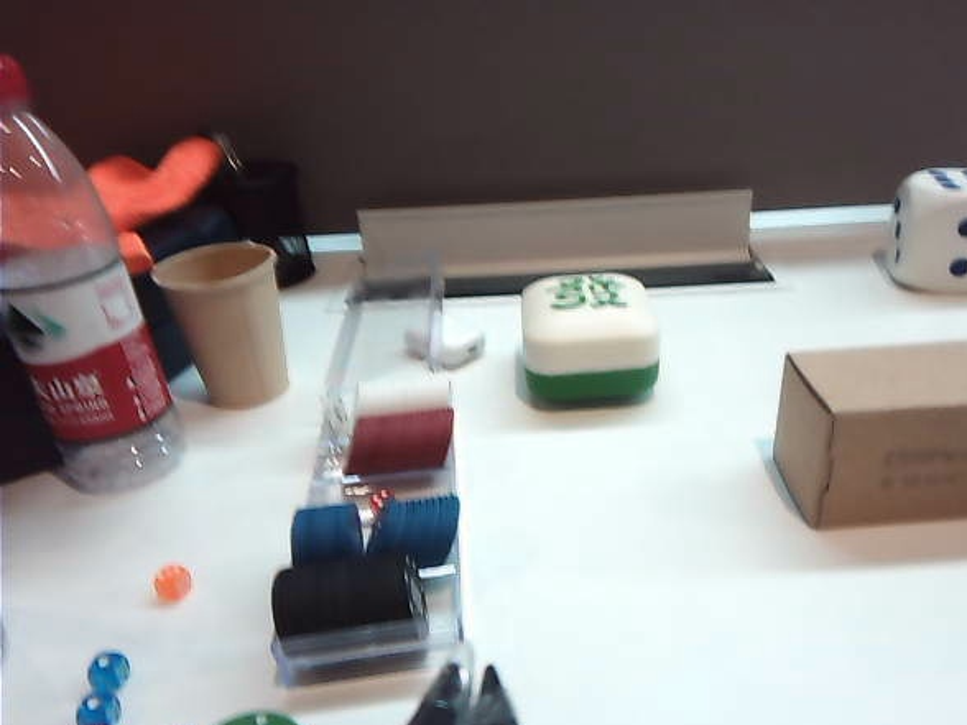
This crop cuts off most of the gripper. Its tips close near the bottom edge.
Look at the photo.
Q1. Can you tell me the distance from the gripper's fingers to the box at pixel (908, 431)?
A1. 0.304 m

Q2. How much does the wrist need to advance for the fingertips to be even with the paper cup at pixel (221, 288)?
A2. 0.359 m

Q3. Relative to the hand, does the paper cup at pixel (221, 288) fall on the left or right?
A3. left

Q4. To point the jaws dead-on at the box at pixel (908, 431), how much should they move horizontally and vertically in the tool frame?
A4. 0.175 m right; 0.100 m down

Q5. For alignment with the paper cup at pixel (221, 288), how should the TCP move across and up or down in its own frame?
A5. 0.186 m left; 0.082 m down

